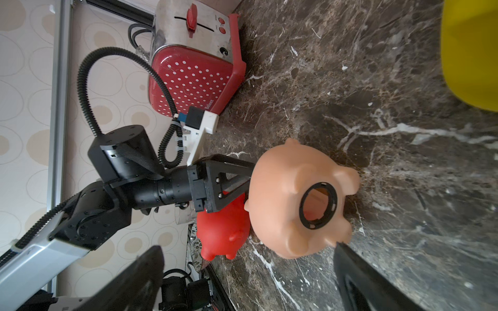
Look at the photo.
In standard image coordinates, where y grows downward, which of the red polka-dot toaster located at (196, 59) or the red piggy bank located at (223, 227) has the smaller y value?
the red polka-dot toaster
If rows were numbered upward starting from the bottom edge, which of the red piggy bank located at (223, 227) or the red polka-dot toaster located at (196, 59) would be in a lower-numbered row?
the red piggy bank
